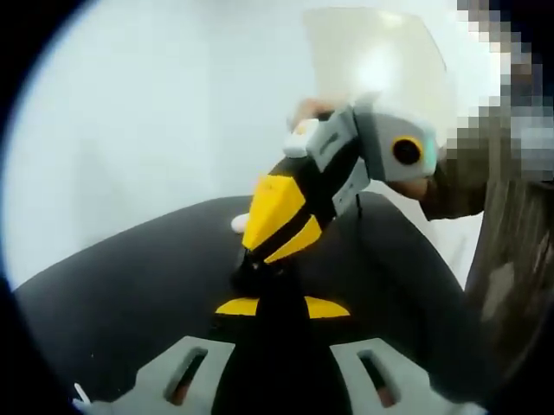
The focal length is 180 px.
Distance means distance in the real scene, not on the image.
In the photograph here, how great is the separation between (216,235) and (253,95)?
1.974 ft

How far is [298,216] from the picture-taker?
11.7 centimetres

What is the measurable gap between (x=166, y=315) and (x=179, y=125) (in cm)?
69.4

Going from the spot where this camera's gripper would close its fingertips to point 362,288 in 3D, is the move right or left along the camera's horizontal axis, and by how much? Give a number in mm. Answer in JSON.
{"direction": "right", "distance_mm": 70}

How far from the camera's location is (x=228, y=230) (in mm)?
321

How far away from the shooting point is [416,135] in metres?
0.10

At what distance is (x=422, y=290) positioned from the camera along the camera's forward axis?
0.359ft

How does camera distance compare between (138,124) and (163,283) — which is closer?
(163,283)

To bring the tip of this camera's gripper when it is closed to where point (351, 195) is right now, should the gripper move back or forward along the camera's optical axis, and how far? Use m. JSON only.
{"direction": "forward", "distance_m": 0.027}

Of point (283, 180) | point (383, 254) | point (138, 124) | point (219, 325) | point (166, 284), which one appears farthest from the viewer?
point (138, 124)

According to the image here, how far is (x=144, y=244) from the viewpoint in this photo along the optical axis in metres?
0.28

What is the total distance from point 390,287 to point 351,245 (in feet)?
0.30

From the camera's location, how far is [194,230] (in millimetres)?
341

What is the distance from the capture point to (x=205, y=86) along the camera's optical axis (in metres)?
0.64

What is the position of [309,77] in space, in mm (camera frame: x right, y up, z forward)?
(101, 497, 536)

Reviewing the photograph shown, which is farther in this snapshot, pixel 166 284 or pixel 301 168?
pixel 166 284

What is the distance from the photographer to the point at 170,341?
3.39 inches

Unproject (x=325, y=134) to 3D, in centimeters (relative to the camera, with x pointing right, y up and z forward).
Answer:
(3.0, 5.3, 11.5)

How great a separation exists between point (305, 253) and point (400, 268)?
111 millimetres

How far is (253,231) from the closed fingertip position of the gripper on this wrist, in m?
0.05

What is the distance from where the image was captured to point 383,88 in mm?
463

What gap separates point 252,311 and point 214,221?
33.8cm

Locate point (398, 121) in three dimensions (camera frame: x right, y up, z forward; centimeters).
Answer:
(8.3, 6.5, 10.0)

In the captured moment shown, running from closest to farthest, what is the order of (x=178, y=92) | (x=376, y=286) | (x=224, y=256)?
(x=376, y=286), (x=224, y=256), (x=178, y=92)

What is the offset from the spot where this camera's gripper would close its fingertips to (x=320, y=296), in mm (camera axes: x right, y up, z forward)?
(34, -17, 10)

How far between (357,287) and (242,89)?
0.79 metres
